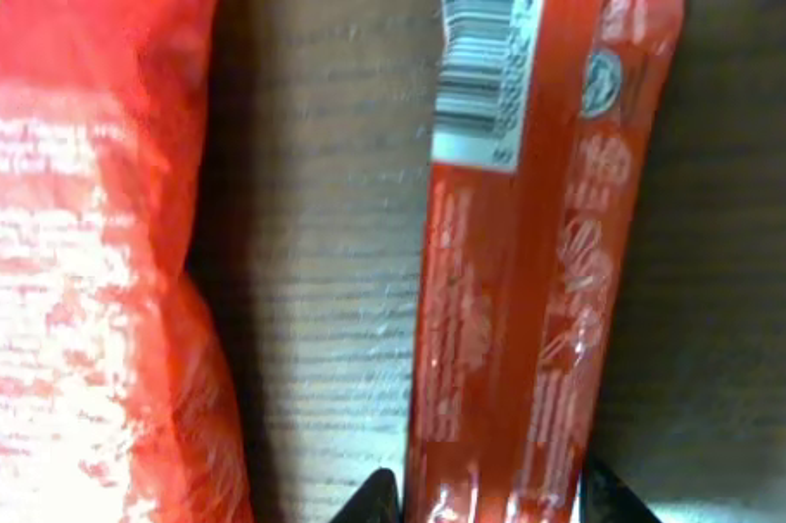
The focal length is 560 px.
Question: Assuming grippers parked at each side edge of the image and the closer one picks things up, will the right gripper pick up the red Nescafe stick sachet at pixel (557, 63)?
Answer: yes

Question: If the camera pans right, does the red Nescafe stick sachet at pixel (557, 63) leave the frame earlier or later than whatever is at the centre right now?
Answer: later

